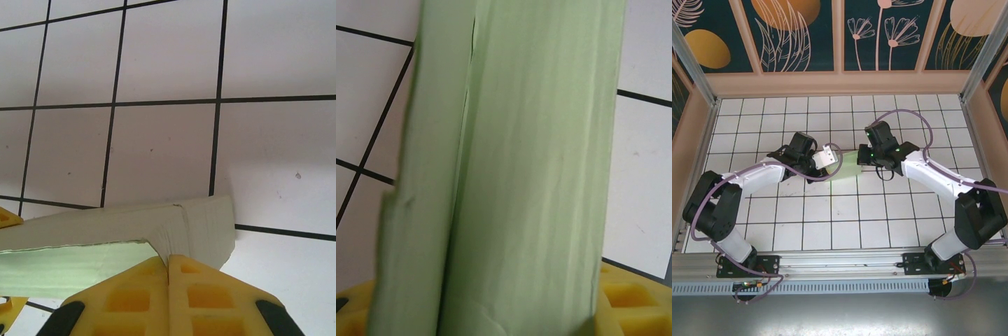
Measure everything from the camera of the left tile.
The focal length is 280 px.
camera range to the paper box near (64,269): 129 millimetres
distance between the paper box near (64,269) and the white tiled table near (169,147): 138 millimetres
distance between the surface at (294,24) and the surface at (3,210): 252 millimetres
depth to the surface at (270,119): 215 millimetres
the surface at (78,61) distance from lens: 286 millimetres
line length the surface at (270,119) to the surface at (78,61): 201 millimetres
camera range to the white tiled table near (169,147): 239 millimetres
